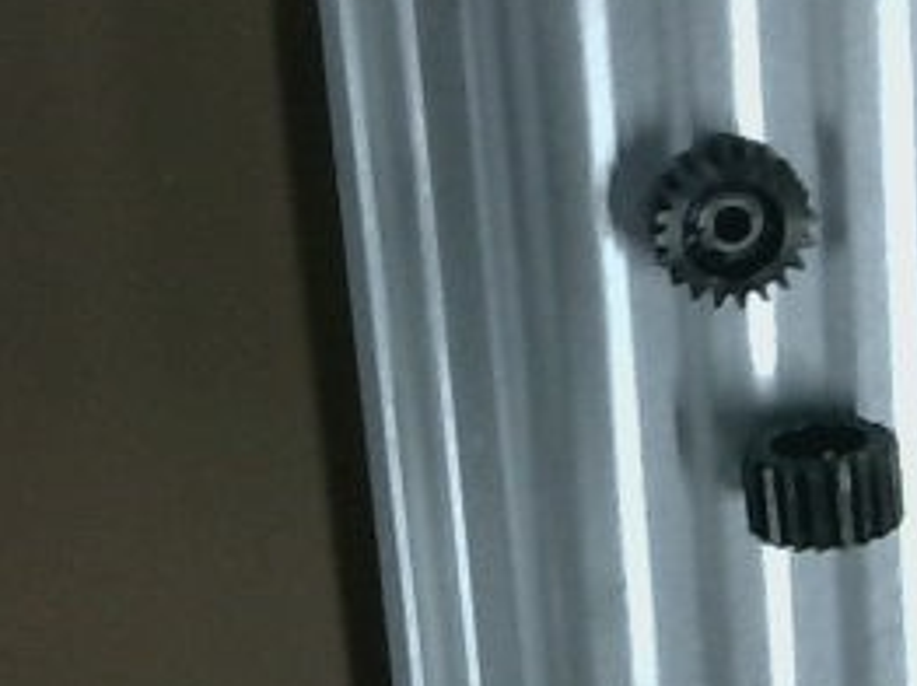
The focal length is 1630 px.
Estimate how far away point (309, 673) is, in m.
0.242
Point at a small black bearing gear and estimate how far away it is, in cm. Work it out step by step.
Location: (733, 215)
Edge pixels: (665, 268), (794, 171)
Size in the image = √((794 − 665)² + (268 − 171)²) = 161 px
Physical size ≈ 2.1 cm
Depth = focal length × physical size ÷ size in the image = 1630 × 2.1 ÷ 161 = 21.3 cm
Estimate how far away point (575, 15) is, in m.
0.219
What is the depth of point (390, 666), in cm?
24.1
